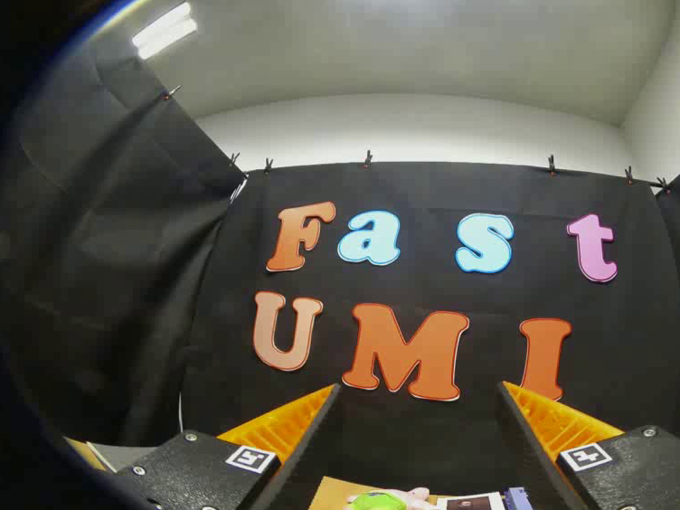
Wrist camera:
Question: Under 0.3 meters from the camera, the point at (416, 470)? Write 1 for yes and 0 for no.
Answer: 0

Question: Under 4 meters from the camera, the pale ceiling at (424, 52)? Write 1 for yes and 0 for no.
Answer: 1

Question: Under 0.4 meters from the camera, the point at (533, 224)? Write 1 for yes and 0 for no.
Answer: 0

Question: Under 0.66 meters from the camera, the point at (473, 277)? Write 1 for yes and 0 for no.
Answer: 0

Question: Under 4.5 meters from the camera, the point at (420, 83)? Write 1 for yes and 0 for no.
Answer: 1

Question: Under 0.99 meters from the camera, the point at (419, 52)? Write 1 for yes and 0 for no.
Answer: 0

